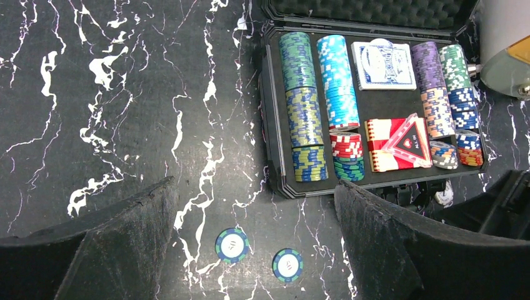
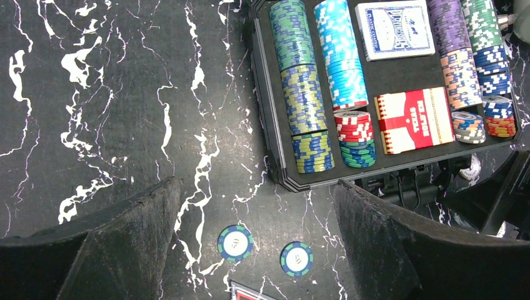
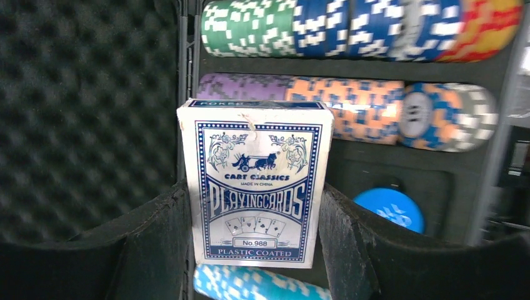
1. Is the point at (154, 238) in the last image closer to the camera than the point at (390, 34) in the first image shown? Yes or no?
Yes
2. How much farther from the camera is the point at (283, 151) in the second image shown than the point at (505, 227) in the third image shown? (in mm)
92 millimetres
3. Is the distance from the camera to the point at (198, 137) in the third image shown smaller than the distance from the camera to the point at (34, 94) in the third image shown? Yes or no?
Yes
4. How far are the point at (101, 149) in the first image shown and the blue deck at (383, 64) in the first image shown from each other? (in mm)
Roughly 360 millimetres
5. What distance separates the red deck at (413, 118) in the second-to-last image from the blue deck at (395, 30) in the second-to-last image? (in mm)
Roughly 104 millimetres
